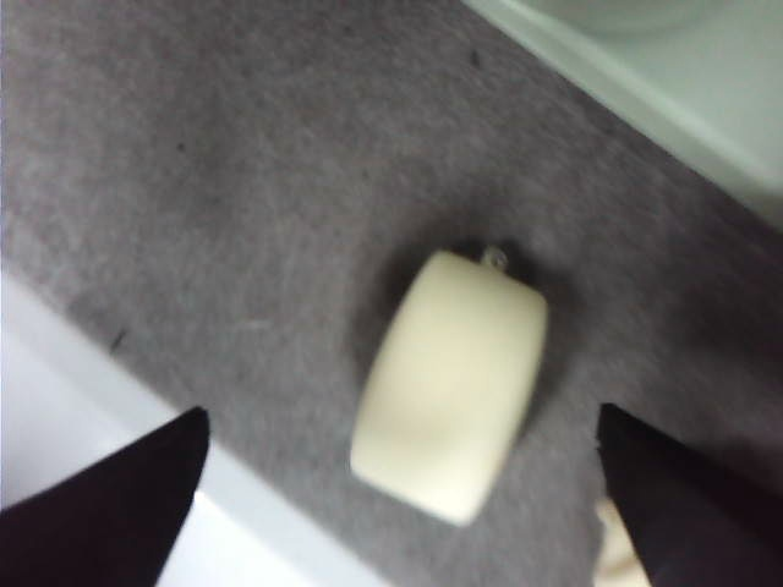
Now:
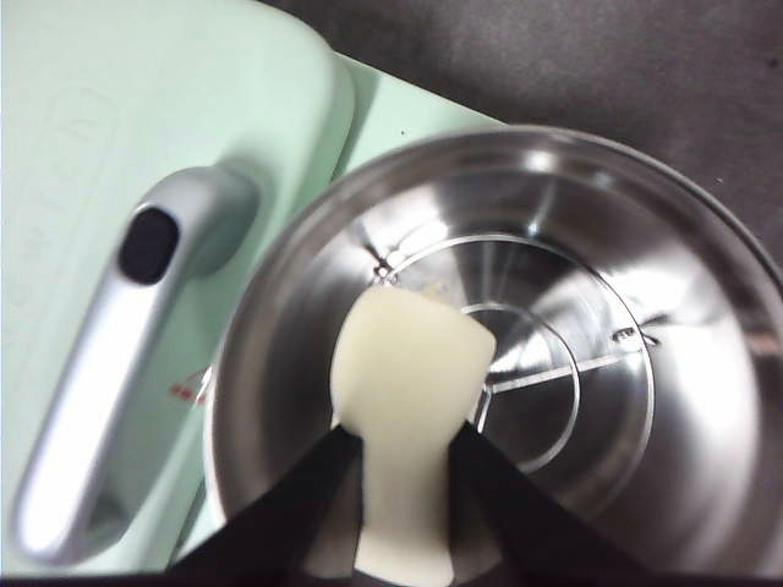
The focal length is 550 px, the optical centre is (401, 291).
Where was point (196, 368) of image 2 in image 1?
out of view
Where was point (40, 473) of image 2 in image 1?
out of view
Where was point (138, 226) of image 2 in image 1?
out of view
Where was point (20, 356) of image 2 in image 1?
out of view
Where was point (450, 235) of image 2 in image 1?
out of view
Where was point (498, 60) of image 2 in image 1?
out of view
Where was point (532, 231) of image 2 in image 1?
out of view
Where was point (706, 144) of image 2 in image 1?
out of view
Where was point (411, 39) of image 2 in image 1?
out of view
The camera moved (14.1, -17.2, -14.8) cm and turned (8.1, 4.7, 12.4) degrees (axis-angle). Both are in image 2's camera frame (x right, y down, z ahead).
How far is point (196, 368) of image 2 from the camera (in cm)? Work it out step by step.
Match in image 1: out of view, so can't triangulate
Depth ≈ 20.0 cm
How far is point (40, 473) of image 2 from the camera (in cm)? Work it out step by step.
Match in image 1: out of view, so can't triangulate
Depth ≈ 16.9 cm
